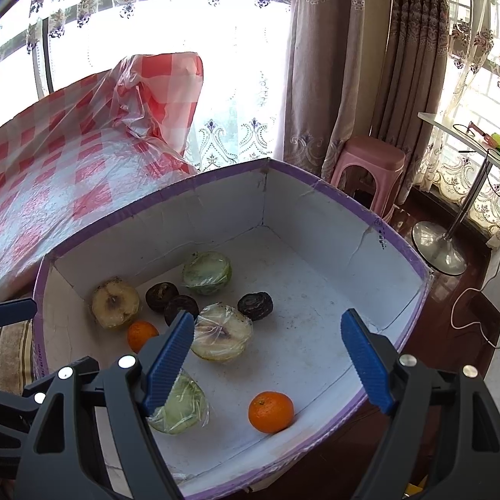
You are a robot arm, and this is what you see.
(1) To narrow the gap between the dark dried fruit near 255,306 and the dark round fruit near 159,295 by nudging only the dark round fruit near 159,295, which side of the dark round fruit near 159,295 do you touch, right or left, in the camera's view?
Solution: left
(2) Would moving the dark round fruit near 159,295 a bit to the left, as the camera sees it, bring it sideways closer to the dark dried fruit near 255,306?
Solution: no
